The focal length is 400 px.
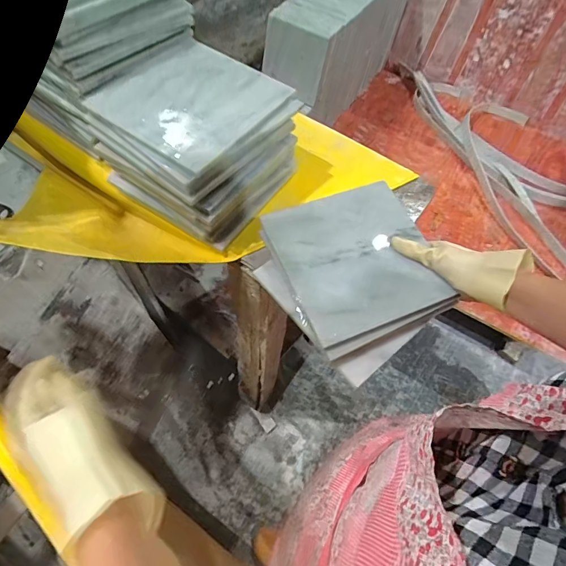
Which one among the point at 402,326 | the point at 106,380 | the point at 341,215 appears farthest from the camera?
the point at 106,380

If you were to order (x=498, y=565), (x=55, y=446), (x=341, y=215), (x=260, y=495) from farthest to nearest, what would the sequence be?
(x=260, y=495)
(x=341, y=215)
(x=55, y=446)
(x=498, y=565)

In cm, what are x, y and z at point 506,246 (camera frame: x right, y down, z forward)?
(74.2, -12.1, 131.5)

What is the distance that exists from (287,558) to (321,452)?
0.656m

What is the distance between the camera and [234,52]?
1.634m

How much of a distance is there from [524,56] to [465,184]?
1.952 feet

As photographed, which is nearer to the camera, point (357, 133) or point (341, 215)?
point (341, 215)

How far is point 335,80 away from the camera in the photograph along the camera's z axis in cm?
131.5

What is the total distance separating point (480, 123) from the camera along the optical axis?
1601 mm

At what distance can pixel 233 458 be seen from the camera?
1140mm

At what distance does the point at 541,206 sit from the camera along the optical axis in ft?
4.501

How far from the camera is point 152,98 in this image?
0.516m

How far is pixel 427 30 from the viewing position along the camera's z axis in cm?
144.8

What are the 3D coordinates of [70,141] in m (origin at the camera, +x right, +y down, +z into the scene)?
(-0.341, -0.228, 0.636)

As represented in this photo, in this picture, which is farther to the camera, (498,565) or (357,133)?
(357,133)

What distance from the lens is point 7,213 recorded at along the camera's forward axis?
0.638 m

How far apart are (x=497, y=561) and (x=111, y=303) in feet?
2.618

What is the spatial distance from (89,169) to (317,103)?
3.016 feet

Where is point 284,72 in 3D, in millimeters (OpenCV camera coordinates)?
(6, -662, 1246)

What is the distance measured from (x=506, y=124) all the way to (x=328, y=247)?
4.906 feet

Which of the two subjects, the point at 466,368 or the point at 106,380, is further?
the point at 466,368

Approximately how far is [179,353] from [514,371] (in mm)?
1112

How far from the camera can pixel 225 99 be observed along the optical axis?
0.518 metres
